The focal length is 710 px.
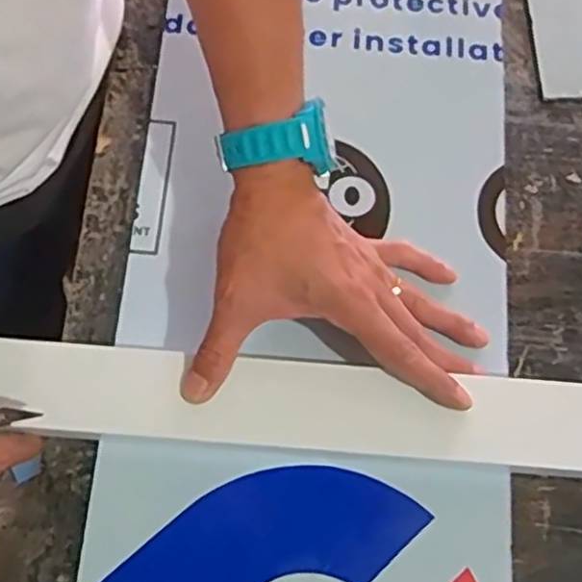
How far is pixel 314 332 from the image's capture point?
0.45 m

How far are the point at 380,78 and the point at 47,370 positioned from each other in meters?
0.30

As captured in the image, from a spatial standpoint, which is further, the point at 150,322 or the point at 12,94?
the point at 150,322

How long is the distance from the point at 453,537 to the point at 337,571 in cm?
7.1

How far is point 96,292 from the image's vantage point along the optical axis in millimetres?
458

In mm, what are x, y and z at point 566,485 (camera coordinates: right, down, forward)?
(165, 117, 418)

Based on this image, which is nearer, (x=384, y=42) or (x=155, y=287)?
(x=155, y=287)

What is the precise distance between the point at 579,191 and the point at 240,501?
30.8 cm

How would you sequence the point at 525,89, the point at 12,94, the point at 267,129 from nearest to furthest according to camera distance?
the point at 12,94 → the point at 267,129 → the point at 525,89

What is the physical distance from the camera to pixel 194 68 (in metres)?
0.53

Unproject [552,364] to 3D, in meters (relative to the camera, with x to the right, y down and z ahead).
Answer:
(0.166, 0.046, 0.447)

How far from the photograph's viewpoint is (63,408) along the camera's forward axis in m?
0.40

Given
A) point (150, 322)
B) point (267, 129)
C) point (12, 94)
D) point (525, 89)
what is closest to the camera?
point (12, 94)

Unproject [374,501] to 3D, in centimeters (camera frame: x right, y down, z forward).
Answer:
(4.9, 12.4, 41.0)

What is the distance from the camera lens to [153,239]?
470 millimetres

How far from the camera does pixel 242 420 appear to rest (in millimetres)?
404

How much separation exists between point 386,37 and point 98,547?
0.40 metres

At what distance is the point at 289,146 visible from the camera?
0.39 metres

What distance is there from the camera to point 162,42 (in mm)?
530

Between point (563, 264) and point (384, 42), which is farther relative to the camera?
point (384, 42)

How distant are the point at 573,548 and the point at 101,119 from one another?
41.3 cm

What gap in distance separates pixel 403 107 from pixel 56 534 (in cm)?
36.1

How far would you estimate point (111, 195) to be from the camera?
485 millimetres
